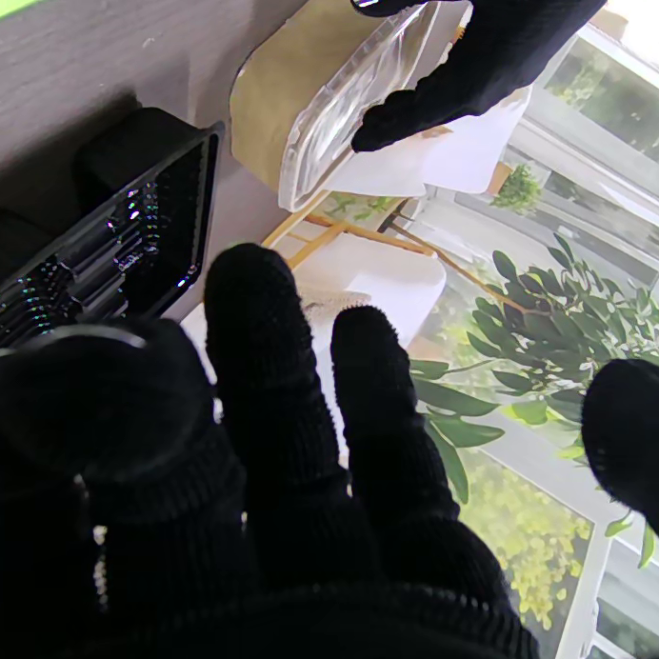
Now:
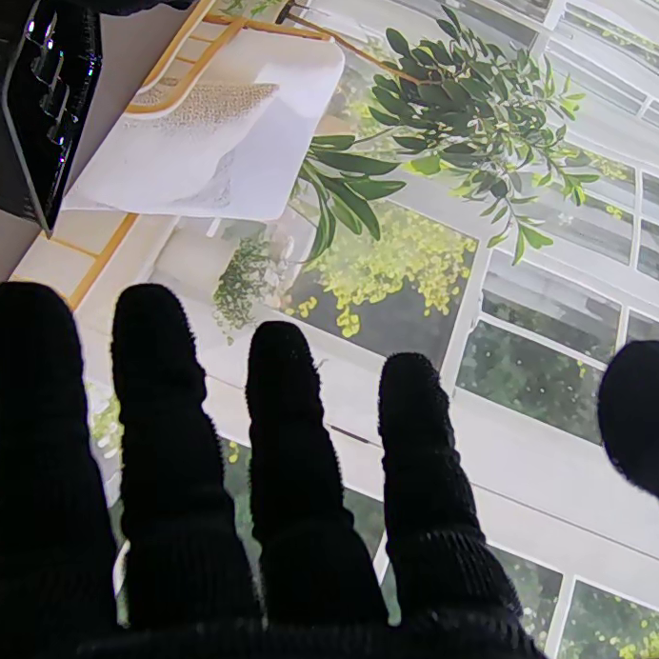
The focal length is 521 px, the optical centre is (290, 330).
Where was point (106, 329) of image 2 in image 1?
hidden
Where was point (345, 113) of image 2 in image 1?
[439, 336]
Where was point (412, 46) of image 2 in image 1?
[520, 271]
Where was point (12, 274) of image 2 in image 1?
hidden
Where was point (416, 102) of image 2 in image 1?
[521, 333]
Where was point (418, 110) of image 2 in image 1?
[523, 343]
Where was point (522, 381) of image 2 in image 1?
out of view
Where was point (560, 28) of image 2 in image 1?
out of view
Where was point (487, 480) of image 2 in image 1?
out of view
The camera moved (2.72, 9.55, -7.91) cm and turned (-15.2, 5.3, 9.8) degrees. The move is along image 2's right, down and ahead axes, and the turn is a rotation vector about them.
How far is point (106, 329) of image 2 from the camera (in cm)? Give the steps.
In image 1: hidden, so can't triangulate
Depth ≈ 49.2 cm
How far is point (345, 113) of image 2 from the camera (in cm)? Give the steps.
In image 1: (439, 336)
Lens distortion: small
Corrected for the turn = (439, 336) rotated by (15.2, -5.3, -9.8) degrees = (380, 175)
Shift in y = 175 - 113 = 62 px
Pixels from centre = 175 - 330 = -155 px
Depth = (focal length * move down - pixels from centre * move ahead) / shift = (521 * 9.55 - (-155) * (-7.91)) / 62 = (4975.55 - 1226.05) / 62 = 3749.5 / 62 = 60.5 cm
